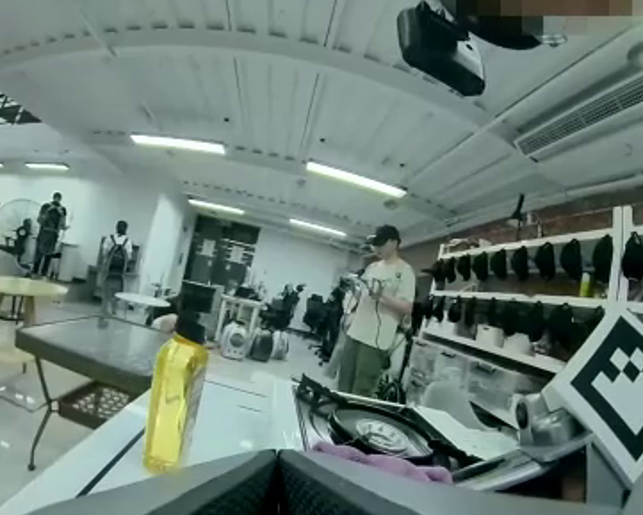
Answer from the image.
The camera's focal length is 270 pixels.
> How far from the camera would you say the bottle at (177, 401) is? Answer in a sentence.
From where the picture was taken, the bottle at (177, 401) is about 20.0 centimeters away.
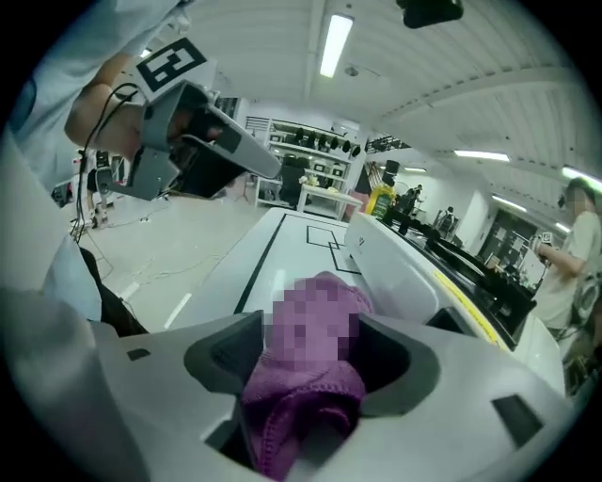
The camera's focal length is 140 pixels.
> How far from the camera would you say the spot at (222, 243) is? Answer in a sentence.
From where the picture was taken, the spot at (222, 243) is about 167.5 centimeters away.
